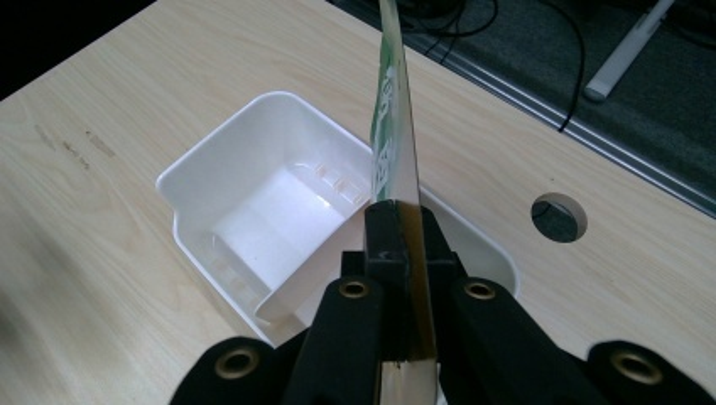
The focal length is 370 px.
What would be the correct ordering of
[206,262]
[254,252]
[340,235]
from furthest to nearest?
[254,252] → [206,262] → [340,235]

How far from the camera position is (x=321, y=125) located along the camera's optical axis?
0.936 ft

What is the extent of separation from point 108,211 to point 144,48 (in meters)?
0.22

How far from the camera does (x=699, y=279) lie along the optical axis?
11.86 inches

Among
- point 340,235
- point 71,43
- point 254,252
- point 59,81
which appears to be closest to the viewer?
point 340,235

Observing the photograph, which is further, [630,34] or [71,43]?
[630,34]

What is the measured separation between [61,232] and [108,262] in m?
0.06

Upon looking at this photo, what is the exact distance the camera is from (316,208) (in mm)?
343

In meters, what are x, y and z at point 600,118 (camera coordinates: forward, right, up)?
(1.159, 0.772, 0.265)

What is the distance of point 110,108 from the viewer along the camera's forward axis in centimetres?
40.7

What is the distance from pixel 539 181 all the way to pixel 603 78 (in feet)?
3.58

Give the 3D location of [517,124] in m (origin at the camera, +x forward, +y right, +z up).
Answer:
(0.375, 0.164, 0.080)

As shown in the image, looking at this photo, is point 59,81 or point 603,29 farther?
point 603,29

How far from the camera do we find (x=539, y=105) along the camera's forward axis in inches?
47.08

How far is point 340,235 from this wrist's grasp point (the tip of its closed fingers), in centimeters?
16.4

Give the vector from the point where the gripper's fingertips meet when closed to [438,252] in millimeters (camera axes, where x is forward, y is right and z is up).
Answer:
(-30, 9, -5)

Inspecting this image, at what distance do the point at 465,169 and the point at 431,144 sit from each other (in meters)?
0.04

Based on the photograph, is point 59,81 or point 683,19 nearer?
point 59,81

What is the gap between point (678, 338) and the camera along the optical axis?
28.4 centimetres

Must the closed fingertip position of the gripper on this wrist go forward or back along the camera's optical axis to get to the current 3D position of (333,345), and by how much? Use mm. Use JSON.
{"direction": "back", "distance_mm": 56}

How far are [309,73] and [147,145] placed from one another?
0.19 metres

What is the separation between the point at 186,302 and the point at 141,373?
0.06 meters

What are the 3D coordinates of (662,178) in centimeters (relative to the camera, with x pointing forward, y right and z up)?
(106.5, 89.3, 7.1)

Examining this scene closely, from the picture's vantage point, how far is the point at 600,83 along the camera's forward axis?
1158 mm

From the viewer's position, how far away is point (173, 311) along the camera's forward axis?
0.31 m

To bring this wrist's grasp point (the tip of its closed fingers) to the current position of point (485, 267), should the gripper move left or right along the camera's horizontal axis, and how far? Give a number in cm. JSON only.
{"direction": "right", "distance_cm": 7.7}

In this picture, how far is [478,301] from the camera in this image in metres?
0.07
